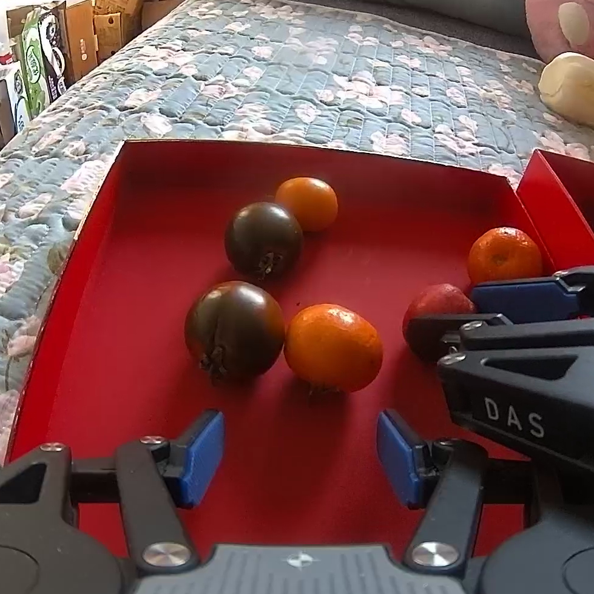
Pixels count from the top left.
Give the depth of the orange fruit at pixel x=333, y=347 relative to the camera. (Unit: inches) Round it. 7 in.
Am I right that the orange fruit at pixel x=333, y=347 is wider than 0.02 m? yes
